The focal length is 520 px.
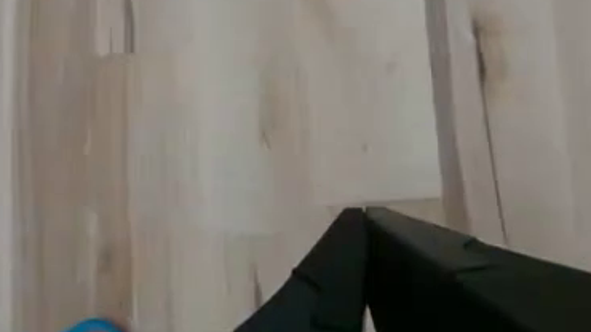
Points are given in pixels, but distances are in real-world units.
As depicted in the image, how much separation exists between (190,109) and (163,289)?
0.070 meters

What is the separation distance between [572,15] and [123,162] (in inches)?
6.98

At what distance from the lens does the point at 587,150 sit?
0.569 ft

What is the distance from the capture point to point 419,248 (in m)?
0.081

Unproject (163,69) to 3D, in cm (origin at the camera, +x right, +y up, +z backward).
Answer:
(-5.3, 3.9, -20.7)

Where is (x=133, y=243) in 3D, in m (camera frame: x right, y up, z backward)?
(-0.063, -0.030, -0.204)

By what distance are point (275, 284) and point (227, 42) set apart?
0.311 ft

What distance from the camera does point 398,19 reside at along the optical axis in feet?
0.623

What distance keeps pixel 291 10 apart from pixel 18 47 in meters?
0.119

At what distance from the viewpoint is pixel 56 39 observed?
21.8 centimetres

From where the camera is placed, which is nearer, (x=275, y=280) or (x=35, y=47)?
(x=275, y=280)

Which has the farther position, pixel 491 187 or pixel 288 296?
pixel 491 187

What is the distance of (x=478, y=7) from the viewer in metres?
0.184

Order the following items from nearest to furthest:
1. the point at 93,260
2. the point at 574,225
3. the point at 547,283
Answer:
1. the point at 547,283
2. the point at 574,225
3. the point at 93,260

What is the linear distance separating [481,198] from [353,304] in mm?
128

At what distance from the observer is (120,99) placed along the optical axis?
0.210 m

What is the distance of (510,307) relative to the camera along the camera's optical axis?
0.176 feet

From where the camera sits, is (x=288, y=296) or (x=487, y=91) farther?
(x=487, y=91)

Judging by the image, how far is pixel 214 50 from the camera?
0.668 feet

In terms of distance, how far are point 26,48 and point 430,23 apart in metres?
0.168

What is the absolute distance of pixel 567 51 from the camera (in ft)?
0.581

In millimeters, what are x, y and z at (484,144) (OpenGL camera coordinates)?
(67, 8, -180)

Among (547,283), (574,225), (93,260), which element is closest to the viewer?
(547,283)
